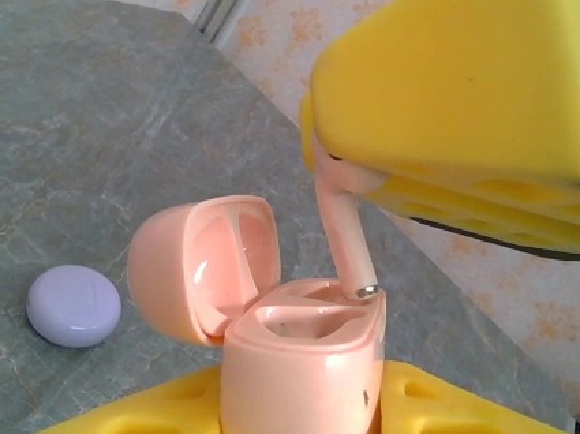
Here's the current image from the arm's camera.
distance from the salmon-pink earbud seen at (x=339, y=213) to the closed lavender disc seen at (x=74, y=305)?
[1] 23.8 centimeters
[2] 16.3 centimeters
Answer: 1
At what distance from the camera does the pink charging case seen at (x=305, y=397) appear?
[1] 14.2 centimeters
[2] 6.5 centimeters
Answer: 2
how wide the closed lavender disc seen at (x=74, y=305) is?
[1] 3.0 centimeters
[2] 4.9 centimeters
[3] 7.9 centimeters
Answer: 2
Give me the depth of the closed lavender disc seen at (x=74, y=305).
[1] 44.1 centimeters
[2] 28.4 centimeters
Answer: 2
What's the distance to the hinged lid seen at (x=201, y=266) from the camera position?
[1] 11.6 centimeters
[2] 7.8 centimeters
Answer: 2
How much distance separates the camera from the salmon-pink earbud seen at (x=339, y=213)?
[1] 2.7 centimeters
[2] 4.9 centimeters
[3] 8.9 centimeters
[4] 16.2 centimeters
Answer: 3
